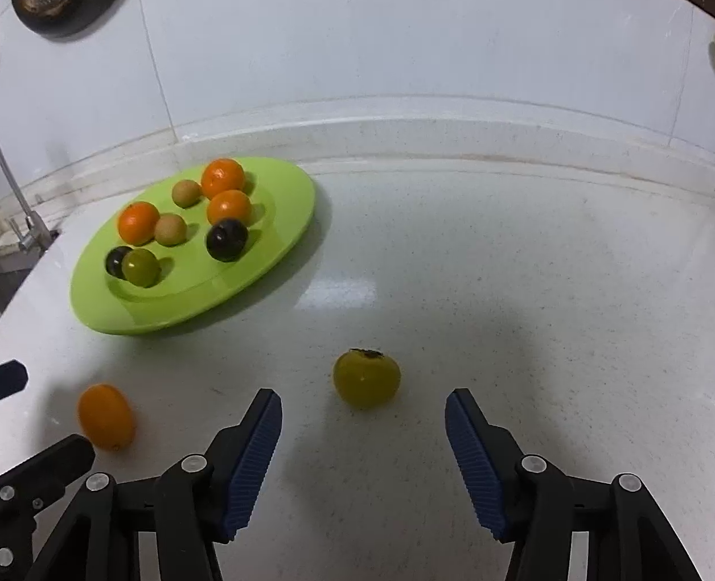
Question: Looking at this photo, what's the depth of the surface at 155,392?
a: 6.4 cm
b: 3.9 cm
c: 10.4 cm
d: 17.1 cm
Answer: d

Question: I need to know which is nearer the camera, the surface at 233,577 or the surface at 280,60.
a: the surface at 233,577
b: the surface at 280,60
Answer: a

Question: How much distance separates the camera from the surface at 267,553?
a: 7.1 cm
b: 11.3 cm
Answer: b

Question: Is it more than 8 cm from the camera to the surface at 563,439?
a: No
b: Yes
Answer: b

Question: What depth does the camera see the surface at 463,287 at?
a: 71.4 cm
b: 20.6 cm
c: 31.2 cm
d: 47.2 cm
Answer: b

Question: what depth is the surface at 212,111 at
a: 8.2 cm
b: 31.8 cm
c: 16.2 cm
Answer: b

